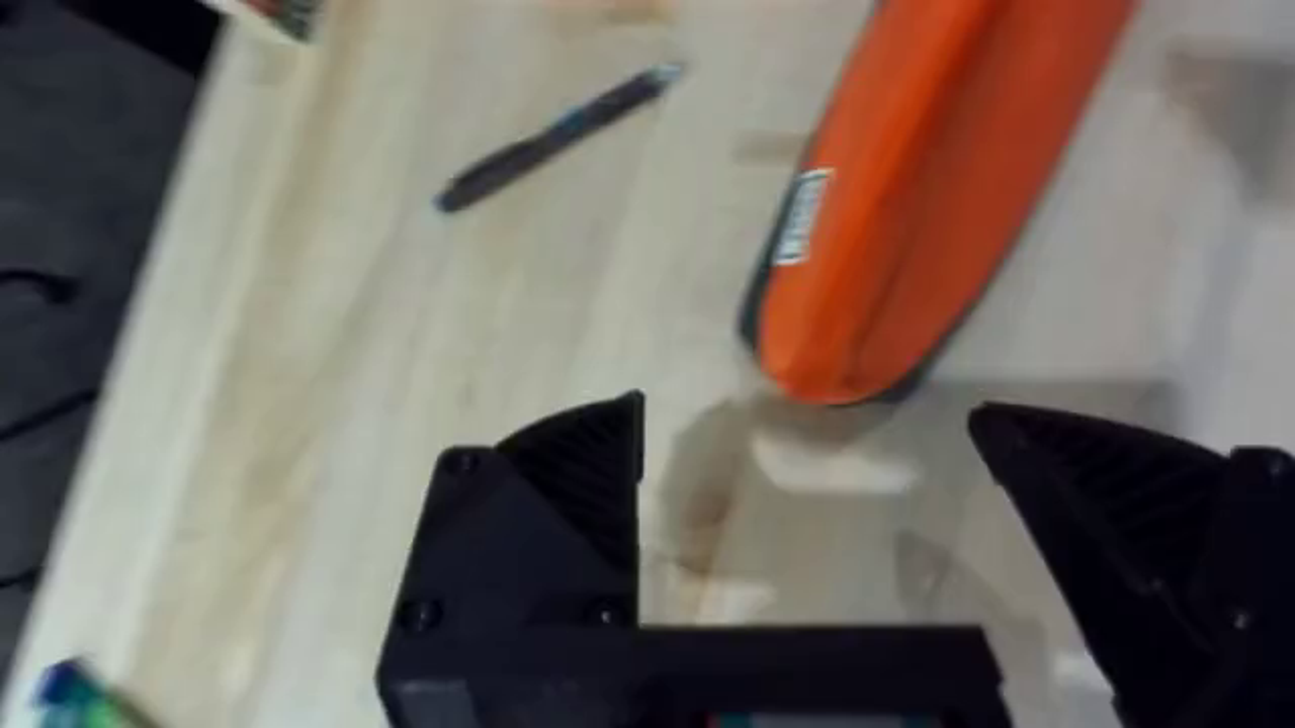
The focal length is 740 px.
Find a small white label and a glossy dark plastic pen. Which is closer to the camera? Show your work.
Small white label: pixel (798, 245), depth ≈ 25.2 cm
Glossy dark plastic pen: pixel (529, 152), depth ≈ 37.9 cm
Depths: 25.2 < 37.9
Closer: small white label
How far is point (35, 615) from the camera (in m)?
0.449
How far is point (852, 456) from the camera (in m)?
0.307
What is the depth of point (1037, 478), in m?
0.178
